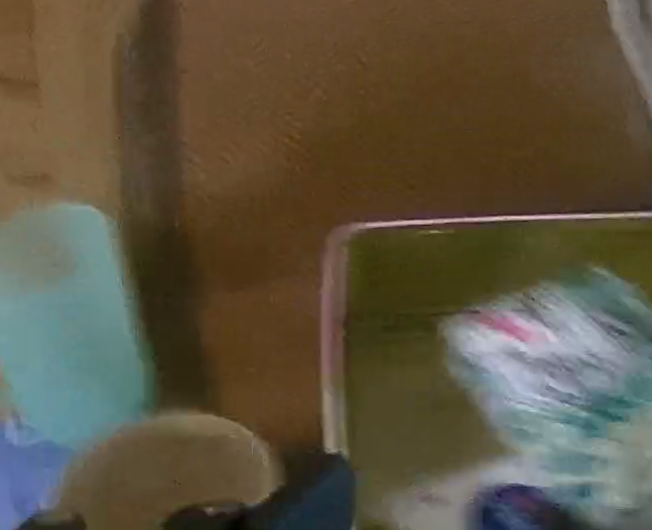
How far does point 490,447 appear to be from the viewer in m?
0.32

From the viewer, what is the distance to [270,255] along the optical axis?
440 millimetres

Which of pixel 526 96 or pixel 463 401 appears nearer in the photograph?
pixel 463 401

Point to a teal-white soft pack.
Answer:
[612,395]

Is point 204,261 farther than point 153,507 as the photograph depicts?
Yes

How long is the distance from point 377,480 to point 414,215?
0.644 ft

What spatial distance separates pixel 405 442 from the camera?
1.073ft

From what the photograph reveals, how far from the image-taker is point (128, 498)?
251 mm

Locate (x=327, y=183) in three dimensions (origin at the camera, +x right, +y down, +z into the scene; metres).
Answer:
(0.000, -0.047, 0.434)

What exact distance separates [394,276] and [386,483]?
0.410 feet

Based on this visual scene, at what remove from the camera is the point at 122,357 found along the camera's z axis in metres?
0.38

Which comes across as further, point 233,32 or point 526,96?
point 526,96

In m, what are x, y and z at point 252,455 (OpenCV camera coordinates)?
(-0.029, 0.068, 0.268)

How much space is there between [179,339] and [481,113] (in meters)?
0.23

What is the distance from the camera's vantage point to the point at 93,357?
1.193ft

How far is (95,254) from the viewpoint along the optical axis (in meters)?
0.35

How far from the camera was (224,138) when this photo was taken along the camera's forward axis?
411 mm

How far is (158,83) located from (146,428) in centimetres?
19.2
